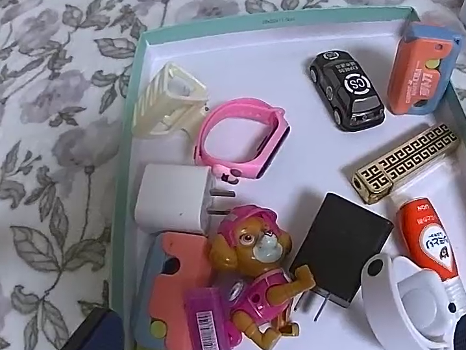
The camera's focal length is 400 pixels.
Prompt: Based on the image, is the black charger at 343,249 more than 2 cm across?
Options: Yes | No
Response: Yes

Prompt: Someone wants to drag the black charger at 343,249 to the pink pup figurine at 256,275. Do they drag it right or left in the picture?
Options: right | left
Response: left

